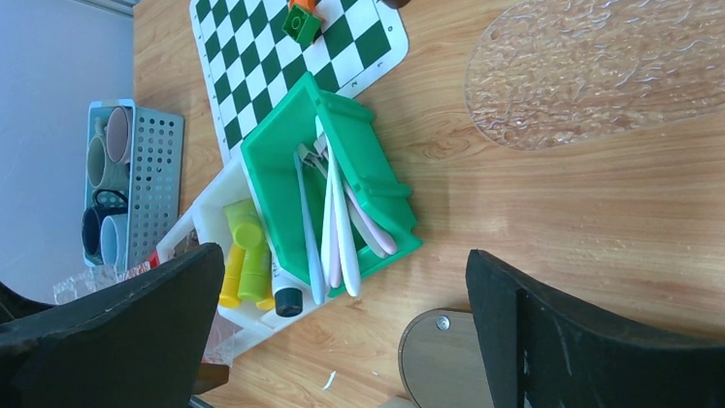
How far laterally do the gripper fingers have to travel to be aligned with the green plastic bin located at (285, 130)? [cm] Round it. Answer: left by 7
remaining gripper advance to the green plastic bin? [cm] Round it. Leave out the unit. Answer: 25
